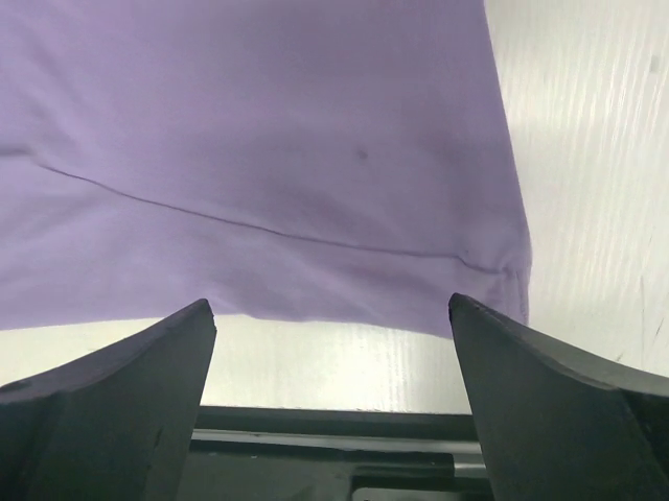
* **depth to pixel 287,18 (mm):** 168
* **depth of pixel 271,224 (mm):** 203
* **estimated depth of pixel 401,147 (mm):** 182
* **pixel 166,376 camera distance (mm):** 107
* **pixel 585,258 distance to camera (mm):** 192
